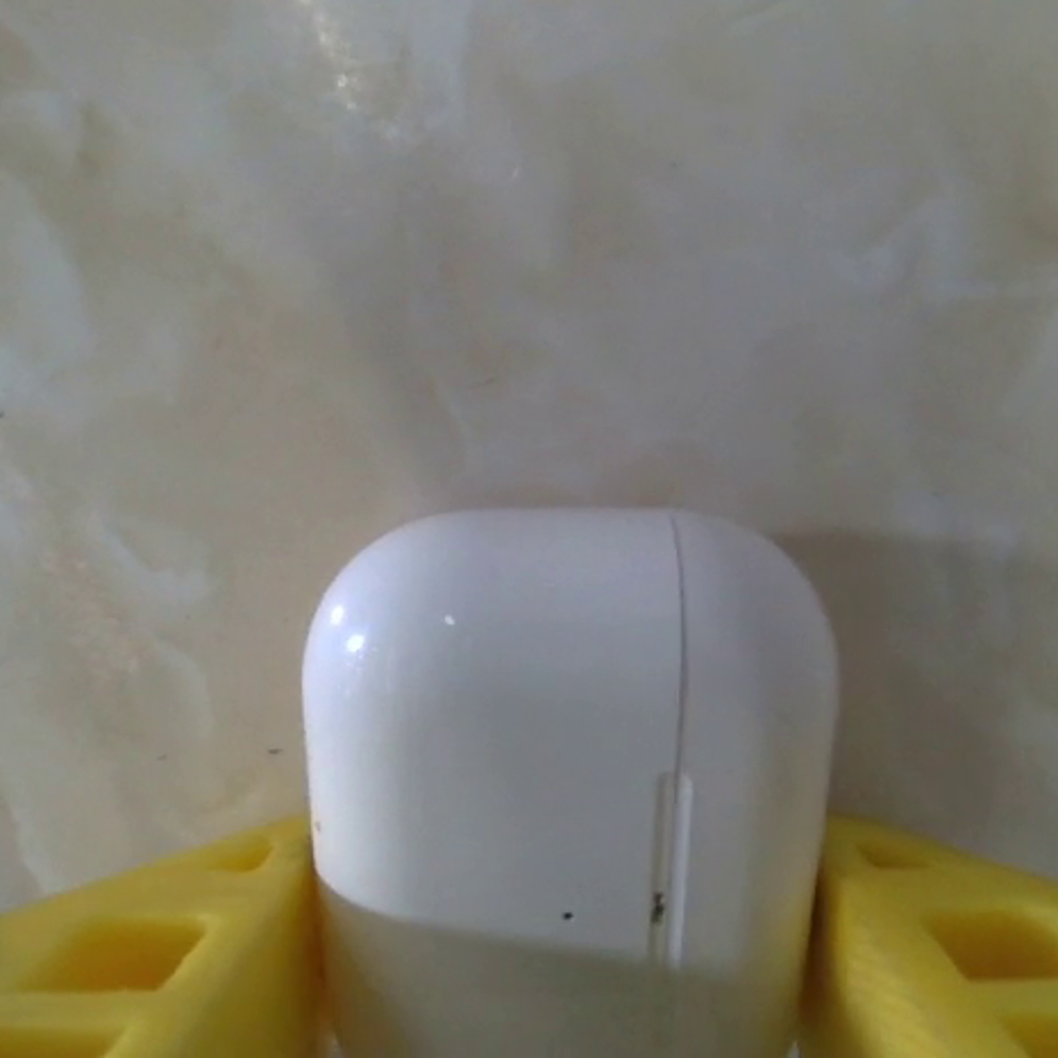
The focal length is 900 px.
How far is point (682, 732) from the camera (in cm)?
6.8
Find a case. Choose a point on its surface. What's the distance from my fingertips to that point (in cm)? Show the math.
Where the fingertips would meet: at (562, 860), depth ≈ 9.3 cm
Case: at (568, 718), depth ≈ 6.8 cm
Forward = object depth − fingertip depth = 6.8 − 9.3 = -2.5 cm
Right of the fingertips ≈ 0.0 cm
Down from the fingertips ≈ -2.1 cm
Total distance = √(forward² + right² + down²) = √((-2.5)² + 0.0² + (-2.1)²) = 3.3 cm
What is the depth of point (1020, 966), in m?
0.07
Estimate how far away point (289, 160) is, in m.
0.07
